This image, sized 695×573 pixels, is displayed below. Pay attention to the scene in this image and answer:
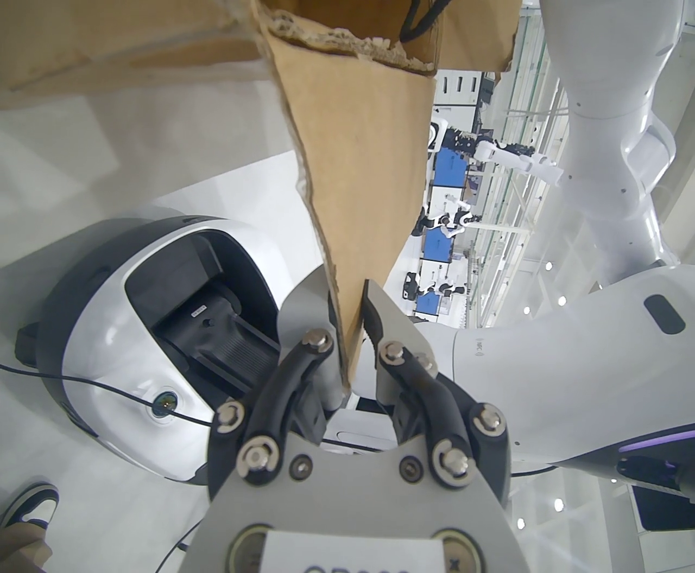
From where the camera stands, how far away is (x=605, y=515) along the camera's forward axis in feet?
10.553

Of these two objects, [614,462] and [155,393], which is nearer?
[614,462]

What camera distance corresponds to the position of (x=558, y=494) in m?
4.222

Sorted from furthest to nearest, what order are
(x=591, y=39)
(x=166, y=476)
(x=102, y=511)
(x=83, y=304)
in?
(x=102, y=511), (x=166, y=476), (x=83, y=304), (x=591, y=39)

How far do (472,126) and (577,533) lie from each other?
5.991m

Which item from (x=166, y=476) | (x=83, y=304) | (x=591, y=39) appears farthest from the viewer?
(x=166, y=476)

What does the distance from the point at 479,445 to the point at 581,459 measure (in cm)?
39.0

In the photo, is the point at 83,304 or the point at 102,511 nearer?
the point at 83,304

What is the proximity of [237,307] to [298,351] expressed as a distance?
0.743m

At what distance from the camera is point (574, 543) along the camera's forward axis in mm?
3455

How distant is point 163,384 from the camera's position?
471 mm

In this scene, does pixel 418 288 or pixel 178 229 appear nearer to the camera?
pixel 178 229

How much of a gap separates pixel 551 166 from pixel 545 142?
5171 mm

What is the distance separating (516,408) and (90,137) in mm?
489

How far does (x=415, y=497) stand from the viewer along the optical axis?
2.11 inches

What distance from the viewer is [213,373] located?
667mm

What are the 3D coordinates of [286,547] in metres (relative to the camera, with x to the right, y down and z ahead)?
(-0.013, 0.049, 0.045)

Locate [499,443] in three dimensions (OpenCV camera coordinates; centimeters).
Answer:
(3.7, 4.0, 6.5)

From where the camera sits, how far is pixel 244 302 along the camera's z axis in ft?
2.512

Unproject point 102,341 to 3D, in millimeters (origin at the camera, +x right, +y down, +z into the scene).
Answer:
(-414, 90, 403)

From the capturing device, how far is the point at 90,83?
0.130m

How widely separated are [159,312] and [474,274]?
7.011 metres

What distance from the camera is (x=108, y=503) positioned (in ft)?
2.190
